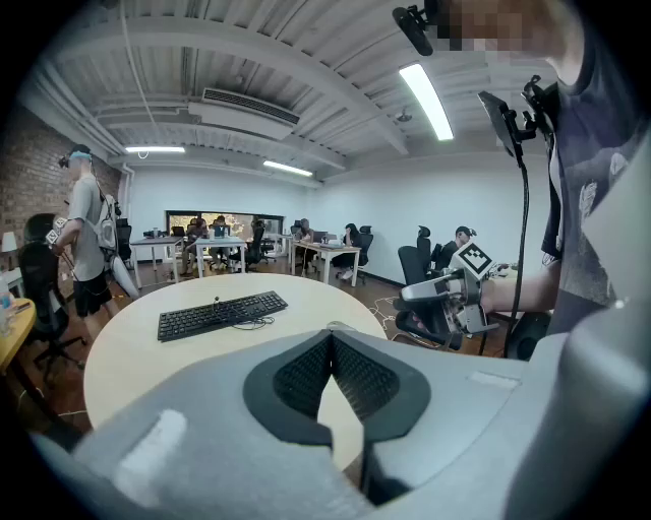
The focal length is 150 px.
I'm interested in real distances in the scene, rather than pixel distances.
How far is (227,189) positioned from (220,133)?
1599 millimetres

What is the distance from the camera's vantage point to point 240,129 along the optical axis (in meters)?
1.973

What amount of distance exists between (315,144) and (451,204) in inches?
113.88

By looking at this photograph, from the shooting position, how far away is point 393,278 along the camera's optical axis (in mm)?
3050

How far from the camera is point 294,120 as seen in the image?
5.939 feet

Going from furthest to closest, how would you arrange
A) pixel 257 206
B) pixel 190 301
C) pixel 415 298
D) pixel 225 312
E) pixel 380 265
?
1. pixel 257 206
2. pixel 380 265
3. pixel 190 301
4. pixel 225 312
5. pixel 415 298

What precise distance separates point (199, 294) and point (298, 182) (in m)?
4.373

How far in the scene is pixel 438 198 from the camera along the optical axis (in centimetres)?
226.8

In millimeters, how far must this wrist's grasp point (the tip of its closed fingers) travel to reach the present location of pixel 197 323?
488

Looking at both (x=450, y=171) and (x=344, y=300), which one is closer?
(x=344, y=300)

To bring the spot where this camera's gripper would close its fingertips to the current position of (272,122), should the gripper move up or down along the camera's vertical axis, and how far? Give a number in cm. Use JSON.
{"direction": "up", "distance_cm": 207.8}

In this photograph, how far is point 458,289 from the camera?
0.201m

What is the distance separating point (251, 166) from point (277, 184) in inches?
48.63

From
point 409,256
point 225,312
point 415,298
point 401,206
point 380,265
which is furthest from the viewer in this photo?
point 380,265

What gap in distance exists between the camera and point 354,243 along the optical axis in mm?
2961

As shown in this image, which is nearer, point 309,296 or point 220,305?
point 220,305

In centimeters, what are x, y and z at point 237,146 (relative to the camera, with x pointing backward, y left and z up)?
(-302.5, 224.6, 271.9)

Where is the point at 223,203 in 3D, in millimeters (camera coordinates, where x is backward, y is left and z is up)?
(-3704, 2927, 1460)

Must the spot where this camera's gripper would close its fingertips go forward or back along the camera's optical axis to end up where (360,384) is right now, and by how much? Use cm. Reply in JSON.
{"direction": "back", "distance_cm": 2.8}

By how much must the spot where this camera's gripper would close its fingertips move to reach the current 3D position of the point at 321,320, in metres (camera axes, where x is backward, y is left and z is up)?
(-0.403, 0.028, -0.174)

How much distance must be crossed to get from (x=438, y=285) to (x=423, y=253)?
2.104 meters

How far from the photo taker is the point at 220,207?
3677 millimetres

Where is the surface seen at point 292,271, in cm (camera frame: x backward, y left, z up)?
(-321.7, 75.4, -34.5)

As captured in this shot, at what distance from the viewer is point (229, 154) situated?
10.026 feet

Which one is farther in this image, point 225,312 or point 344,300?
point 344,300

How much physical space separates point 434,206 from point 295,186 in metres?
4.276

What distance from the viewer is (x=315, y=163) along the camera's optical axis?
160.14 inches
